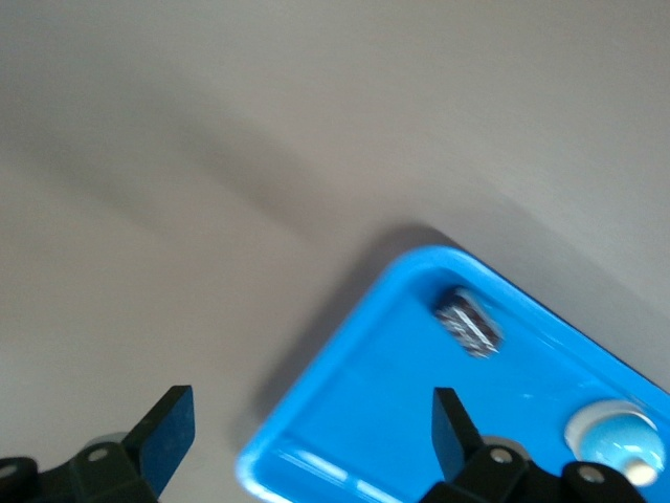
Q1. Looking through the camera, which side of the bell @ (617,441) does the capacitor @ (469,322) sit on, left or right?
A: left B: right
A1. A

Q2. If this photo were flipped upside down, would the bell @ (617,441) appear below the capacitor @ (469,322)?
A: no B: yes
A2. A

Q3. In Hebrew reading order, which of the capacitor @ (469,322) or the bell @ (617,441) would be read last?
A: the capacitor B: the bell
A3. A

